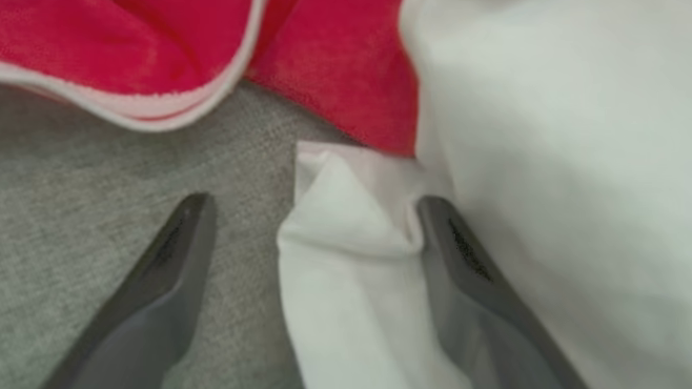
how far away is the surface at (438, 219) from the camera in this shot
Somewhere near 10 cm.
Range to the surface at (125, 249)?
The surface at (125, 249) sits about 9 cm away.
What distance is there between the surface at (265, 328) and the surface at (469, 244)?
The distance is about 4 cm.
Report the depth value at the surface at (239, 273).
Maybe 9 cm.
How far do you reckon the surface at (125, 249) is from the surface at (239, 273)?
Somewhere around 2 cm.
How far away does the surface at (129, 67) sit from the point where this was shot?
The surface at (129, 67) sits about 9 cm away.
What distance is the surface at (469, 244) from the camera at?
9 cm, roughly.
